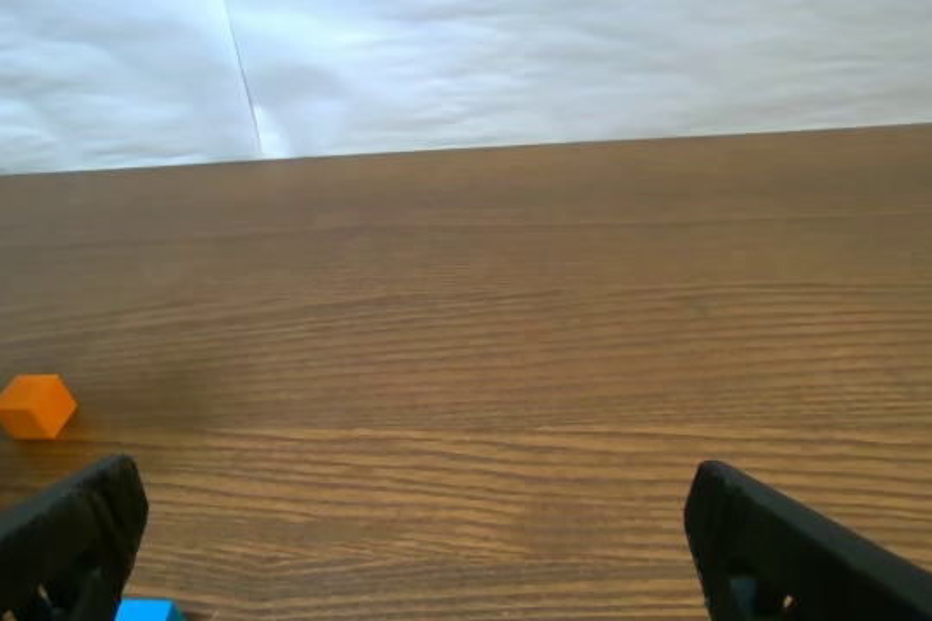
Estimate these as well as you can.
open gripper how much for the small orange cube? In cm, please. ~4.1 cm
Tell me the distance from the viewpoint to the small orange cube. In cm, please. ~30.8 cm
